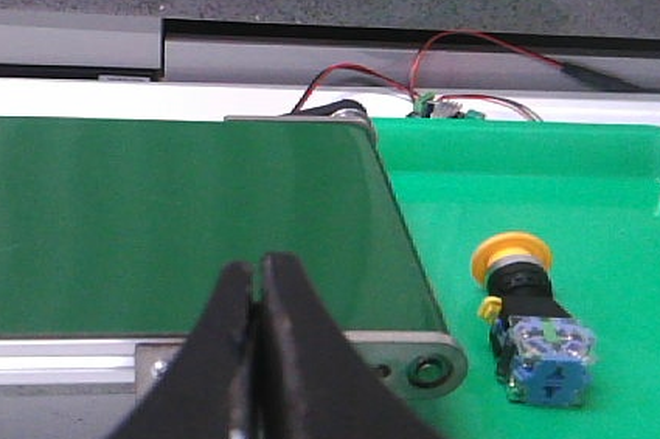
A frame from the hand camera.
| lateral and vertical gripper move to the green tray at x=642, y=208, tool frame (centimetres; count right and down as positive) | (22.7, 14.7) |
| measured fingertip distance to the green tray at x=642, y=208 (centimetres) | 41.5 |
